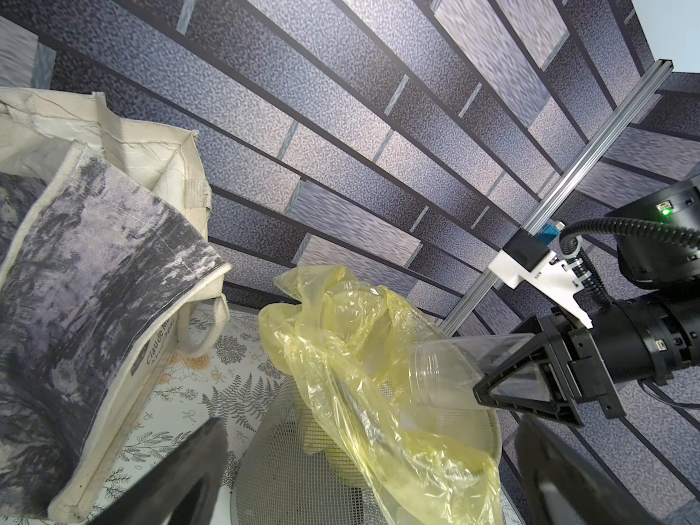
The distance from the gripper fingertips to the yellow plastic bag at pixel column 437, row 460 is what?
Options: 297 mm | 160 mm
160 mm
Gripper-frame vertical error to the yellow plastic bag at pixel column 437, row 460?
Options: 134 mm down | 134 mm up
134 mm down
